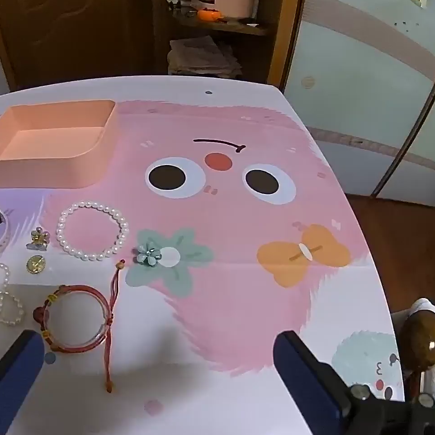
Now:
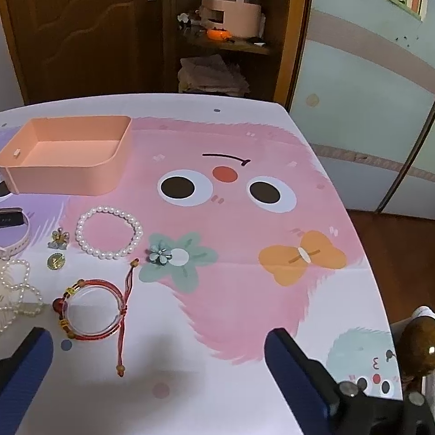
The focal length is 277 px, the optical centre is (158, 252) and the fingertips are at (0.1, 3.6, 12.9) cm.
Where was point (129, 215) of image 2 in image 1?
[114, 210]
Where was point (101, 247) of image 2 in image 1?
[83, 247]
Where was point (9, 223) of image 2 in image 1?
out of view
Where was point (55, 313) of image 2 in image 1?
[36, 323]
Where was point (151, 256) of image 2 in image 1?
[139, 257]
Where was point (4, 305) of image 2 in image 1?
out of view
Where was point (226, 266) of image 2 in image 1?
[222, 266]
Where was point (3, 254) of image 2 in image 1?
out of view
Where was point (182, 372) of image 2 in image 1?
[176, 386]
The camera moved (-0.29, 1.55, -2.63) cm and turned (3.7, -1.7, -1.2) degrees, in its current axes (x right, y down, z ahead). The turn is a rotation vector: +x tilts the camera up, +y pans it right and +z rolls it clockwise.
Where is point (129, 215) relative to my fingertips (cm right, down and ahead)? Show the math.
In image 1: (114, 210)
Lens distortion: small
With the camera's turn undone = (114, 210) rotated by (-3.7, 1.7, 1.2) degrees = (123, 227)
Parallax in y = 227 − 215 = 12 px
Pixels from centre = 227 − 252 = -25 px
Depth = (focal length × move down − pixels from centre × move ahead) / parallax = (277 × 1.55 − (-25) × (-2.63)) / 12 = (429.35 − 65.75) / 12 = 363.6 / 12 = 30.3 cm
Right of the camera = (x − centre x) × depth / focal length = (129 − 158) × 30.3 / 277 = -3.2 cm
Down from the camera = (y − centre y) × depth / focal length = (215 − 252) × 30.3 / 277 = -4.0 cm
From the fingertips = (right, down, depth) − fingertips = (-3.2, -4.0, 30.3) − (0.1, 3.6, 12.9) = (-3.3, -7.6, 17.4) cm
Between the fingers? no
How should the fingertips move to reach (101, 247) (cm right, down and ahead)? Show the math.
In image 1: (83, 247)
Lens distortion: small
With the camera's turn undone = (83, 247) rotated by (-3.7, 1.7, 1.2) degrees = (92, 263)
Parallax in y = 263 − 247 = 16 px
Pixels from centre = 263 − 252 = 11 px
Depth = (focal length × move down − pixels from centre × move ahead) / parallax = (277 × 1.55 − 11 × (-2.63)) / 16 = (429.35 − (-28.93)) / 16 = 458.28 / 16 = 28.6 cm
Right of the camera = (x − centre x) × depth / focal length = (101 − 158) × 28.6 / 277 = -5.9 cm
Down from the camera = (y − centre y) × depth / focal length = (247 − 252) × 28.6 / 277 = -0.5 cm
From the fingertips = (right, down, depth) − fingertips = (-5.9, -0.5, 28.6) − (0.1, 3.6, 12.9) = (-6.0, -4.1, 15.7) cm
Between the fingers? no
